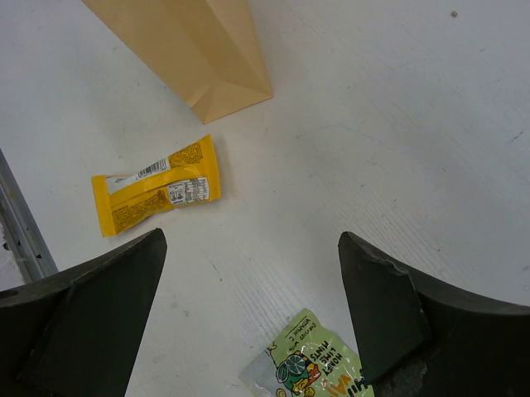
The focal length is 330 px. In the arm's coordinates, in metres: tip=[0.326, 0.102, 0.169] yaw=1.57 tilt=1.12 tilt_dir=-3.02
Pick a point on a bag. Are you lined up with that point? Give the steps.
Bag: pixel (199, 45)
Going straight down, the gripper lands at: (299, 258)
Offset right in the picture ≈ -0.066 m
Offset up in the picture ≈ 0.167 m
Picture right, in the arm's axes = (cos(yaw), sin(yaw)) = (cos(1.57), sin(1.57)) = (0.001, 1.000)
Picture up, in the arm's axes = (-sin(yaw), cos(yaw)) = (-1.000, 0.001)
Move = offset right × picture right + offset up × picture up = -0.066 × (0.001, 1.000) + 0.167 × (-1.000, 0.001) = (-0.167, -0.066) m
Goal = tip + move = (0.326, 0.102) + (-0.167, -0.066) = (0.159, 0.036) m
Length of the move = √((-0.167)² + (-0.066)²) = 0.180 m
Lined up (within 0.02 m)? 0.180 ≥ 0.02, so no
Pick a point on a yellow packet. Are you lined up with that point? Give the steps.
Yellow packet: pixel (183, 179)
Going straight down, the gripper lands at: (299, 258)
Offset right in the picture ≈ -0.108 m
Offset up in the picture ≈ 0.074 m
Picture right, in the arm's axes = (cos(yaw), sin(yaw)) = (cos(1.57), sin(1.57)) = (0.001, 1.000)
Picture up, in the arm's axes = (-sin(yaw), cos(yaw)) = (-1.000, 0.001)
Move = offset right × picture right + offset up × picture up = -0.108 × (0.001, 1.000) + 0.074 × (-1.000, 0.001) = (-0.074, -0.108) m
Goal = tip + move = (0.326, 0.102) + (-0.074, -0.108) = (0.252, -0.006) m
Length of the move = √((-0.074)² + (-0.108)²) = 0.131 m
Lined up (within 0.02 m)? 0.131 ≥ 0.02, so no
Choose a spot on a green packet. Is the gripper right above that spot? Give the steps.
Green packet: pixel (308, 361)
Going straight down, the gripper lands at: (299, 258)
Offset right in the picture ≈ 0.008 m
Offset up in the picture ≈ -0.086 m
Picture right, in the arm's axes = (cos(yaw), sin(yaw)) = (cos(1.57), sin(1.57)) = (0.001, 1.000)
Picture up, in the arm's axes = (-sin(yaw), cos(yaw)) = (-1.000, 0.001)
Move = offset right × picture right + offset up × picture up = 0.008 × (0.001, 1.000) + (-0.086) × (-1.000, 0.001) = (0.086, 0.008) m
Goal = tip + move = (0.326, 0.102) + (0.086, 0.008) = (0.412, 0.110) m
Length of the move = √(0.086² + 0.008²) = 0.086 m
Lined up (within 0.02 m)? 0.086 ≥ 0.02, so no
